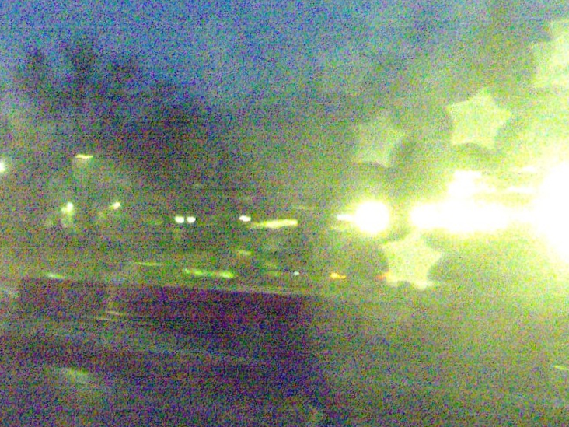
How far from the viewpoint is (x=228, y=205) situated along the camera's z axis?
5639 centimetres

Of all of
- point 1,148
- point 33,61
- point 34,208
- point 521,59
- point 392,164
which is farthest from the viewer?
point 33,61

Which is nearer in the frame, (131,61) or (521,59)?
(521,59)

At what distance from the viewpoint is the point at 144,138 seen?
235ft

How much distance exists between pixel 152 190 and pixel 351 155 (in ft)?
65.7

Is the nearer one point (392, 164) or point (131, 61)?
point (392, 164)

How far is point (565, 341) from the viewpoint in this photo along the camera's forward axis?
5.83 metres

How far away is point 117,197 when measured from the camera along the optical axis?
70.9 meters

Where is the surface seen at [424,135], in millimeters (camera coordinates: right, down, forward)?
(7630, -4255, 45239)

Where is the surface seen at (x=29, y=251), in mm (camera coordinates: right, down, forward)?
(-16957, 2478, 49983)

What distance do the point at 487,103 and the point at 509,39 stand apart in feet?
11.0

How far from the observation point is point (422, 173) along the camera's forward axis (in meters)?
43.9

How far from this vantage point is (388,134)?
4700cm

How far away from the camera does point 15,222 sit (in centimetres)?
5027

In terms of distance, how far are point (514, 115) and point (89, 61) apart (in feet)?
142

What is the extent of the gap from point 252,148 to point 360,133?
32.4 feet

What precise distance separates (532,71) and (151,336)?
29.3m

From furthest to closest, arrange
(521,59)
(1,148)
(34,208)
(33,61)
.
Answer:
(33,61) → (1,148) → (34,208) → (521,59)

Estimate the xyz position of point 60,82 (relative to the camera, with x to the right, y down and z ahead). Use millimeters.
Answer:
(-20527, -11741, 69073)

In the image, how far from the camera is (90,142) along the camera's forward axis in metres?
74.8

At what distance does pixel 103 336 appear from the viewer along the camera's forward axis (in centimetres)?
1968

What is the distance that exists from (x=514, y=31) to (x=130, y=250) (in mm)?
24552

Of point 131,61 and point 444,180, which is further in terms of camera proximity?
point 131,61
